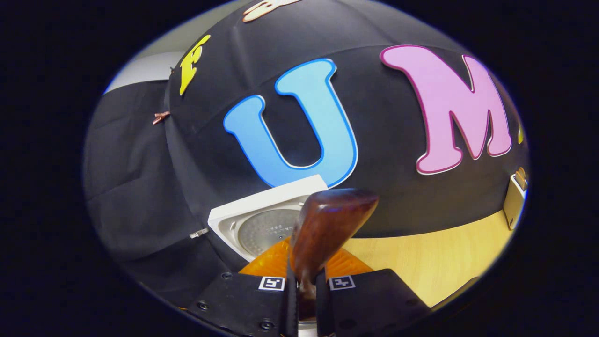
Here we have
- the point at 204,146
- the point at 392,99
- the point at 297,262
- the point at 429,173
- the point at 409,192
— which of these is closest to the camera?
the point at 297,262

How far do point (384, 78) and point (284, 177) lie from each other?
31.7cm

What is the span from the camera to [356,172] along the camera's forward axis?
0.296 m

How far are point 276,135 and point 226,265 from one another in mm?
877

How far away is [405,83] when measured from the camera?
0.158m

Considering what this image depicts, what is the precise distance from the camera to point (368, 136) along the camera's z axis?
243 mm

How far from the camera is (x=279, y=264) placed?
8.5cm

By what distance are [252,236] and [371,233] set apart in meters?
0.371

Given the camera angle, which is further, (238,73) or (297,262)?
(238,73)

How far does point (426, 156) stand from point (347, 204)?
0.275m

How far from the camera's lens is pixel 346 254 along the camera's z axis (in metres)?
0.096

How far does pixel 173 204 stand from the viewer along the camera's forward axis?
42.6 cm

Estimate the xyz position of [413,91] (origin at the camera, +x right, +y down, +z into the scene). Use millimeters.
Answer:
(187, -154, 159)

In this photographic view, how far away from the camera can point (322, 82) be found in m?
0.215

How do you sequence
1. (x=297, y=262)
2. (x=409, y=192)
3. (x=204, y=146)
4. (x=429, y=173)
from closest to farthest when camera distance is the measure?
1. (x=297, y=262)
2. (x=429, y=173)
3. (x=409, y=192)
4. (x=204, y=146)

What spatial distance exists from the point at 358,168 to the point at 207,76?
42.4 cm

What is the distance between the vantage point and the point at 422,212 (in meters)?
0.288

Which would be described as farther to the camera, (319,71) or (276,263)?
(319,71)

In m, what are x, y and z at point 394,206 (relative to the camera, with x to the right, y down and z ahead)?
(0.231, 0.094, 0.311)

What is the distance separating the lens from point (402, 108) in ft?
0.617

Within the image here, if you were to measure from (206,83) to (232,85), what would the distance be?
0.086 meters

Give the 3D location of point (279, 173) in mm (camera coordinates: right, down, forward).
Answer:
(-51, 2, 356)
